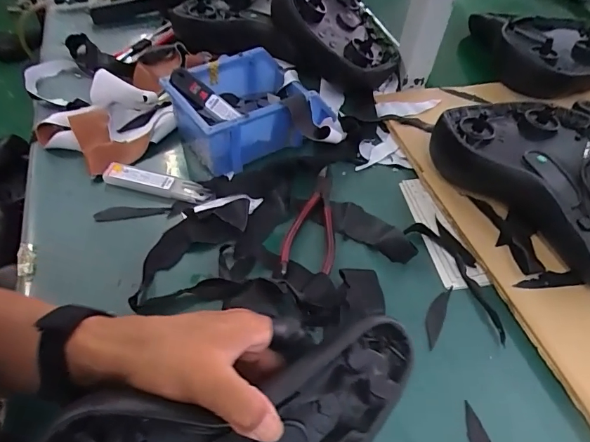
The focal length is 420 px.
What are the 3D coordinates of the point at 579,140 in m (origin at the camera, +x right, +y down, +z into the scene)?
(0.322, -0.091, 0.475)

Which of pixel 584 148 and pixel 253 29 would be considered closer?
pixel 584 148

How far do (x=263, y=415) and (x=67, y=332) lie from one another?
0.427 ft

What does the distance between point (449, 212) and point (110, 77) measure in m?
0.46

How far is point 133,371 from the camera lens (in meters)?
0.23

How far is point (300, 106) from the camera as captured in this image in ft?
1.56

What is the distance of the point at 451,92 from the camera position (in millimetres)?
606

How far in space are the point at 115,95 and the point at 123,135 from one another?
6.4 centimetres

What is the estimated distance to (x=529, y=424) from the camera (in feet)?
1.12

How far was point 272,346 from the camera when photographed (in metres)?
0.28

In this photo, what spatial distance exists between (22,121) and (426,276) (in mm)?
1899

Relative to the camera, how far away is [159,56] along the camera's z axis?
24.90 inches

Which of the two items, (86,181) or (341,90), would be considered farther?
(341,90)

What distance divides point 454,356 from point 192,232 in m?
0.28

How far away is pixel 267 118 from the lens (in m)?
0.47

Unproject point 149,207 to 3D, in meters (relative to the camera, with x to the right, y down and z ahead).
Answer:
(-0.159, -0.015, 0.461)

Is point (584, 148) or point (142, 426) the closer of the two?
point (142, 426)

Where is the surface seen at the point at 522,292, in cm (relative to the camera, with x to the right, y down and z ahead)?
(22.1, 6.9, 40.8)

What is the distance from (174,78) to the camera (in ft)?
1.58

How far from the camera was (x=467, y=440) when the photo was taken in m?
0.33

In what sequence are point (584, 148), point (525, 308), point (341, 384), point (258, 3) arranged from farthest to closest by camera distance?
point (258, 3) → point (584, 148) → point (525, 308) → point (341, 384)

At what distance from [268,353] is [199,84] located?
333 millimetres

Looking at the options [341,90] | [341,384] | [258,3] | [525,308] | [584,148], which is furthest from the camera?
[258,3]
